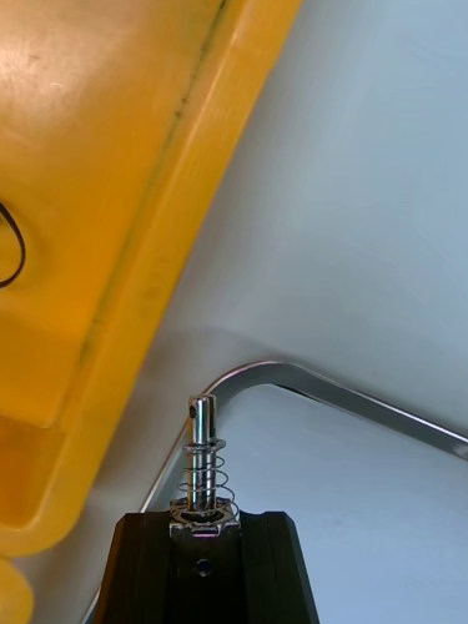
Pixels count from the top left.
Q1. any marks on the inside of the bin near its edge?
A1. Yes, there's a dark, smudgy line running along the inside near the edge.

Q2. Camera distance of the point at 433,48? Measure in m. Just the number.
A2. 0.226

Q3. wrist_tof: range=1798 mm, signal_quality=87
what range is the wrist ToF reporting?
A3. The wrist ToF is reporting a range of 1798 mm.

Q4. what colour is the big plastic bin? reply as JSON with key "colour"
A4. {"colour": "yellow-orange"}

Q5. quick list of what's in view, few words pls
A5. plastic bin, bent metal bar, gripper with spring-loaded pin, thin black loop

